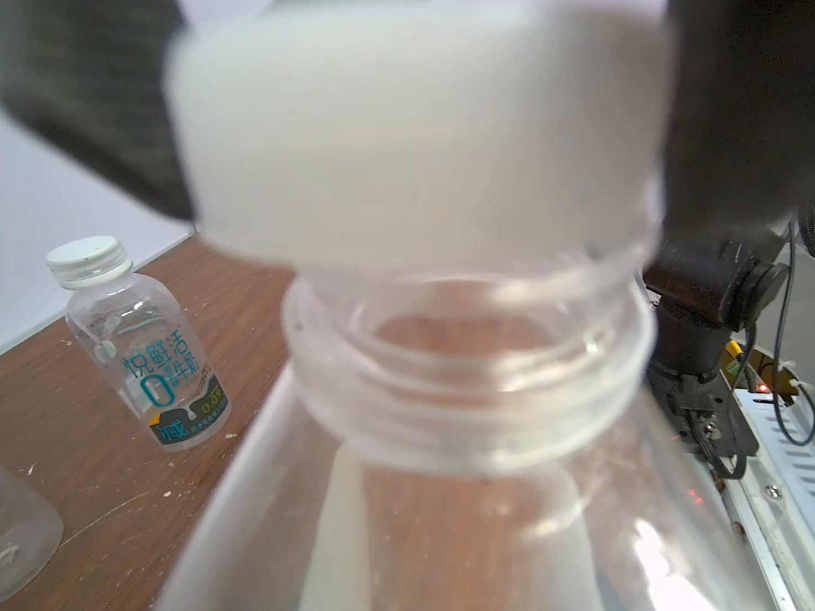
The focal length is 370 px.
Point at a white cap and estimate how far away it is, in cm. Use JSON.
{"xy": [87, 262], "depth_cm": 23.2}
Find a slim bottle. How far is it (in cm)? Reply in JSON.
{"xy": [127, 324], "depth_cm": 25.4}
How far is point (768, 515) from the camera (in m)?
0.258
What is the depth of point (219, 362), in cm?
39.6
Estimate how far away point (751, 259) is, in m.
0.257
